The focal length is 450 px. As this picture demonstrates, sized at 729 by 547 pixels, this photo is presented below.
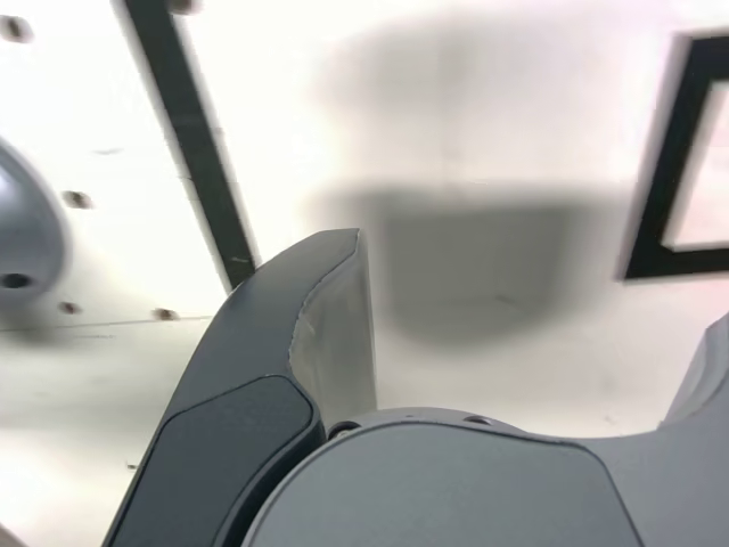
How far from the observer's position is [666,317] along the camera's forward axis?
0.222 meters

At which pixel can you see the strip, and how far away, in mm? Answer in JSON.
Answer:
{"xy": [187, 127], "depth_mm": 176}

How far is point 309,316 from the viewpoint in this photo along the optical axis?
3.52 inches

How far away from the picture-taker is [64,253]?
214 mm

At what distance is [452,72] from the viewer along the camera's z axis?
0.160 m

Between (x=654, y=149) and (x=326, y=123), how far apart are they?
0.129m

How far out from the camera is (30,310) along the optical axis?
23.8 cm

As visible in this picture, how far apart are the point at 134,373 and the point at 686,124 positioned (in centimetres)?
30.0

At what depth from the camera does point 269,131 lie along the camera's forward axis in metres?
0.176

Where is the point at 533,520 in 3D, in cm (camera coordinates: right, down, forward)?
(1.9, 2.7, 4.9)

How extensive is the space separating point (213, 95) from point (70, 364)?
0.193 metres

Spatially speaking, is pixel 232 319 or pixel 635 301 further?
pixel 635 301

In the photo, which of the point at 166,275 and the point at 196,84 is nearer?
the point at 196,84

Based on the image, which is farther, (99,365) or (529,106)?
(99,365)

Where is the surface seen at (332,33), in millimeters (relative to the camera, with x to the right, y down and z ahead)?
(-10, -84, 154)

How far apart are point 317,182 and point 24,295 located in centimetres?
15.8

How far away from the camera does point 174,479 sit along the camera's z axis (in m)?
0.062

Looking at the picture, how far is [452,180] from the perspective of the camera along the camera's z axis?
0.184m
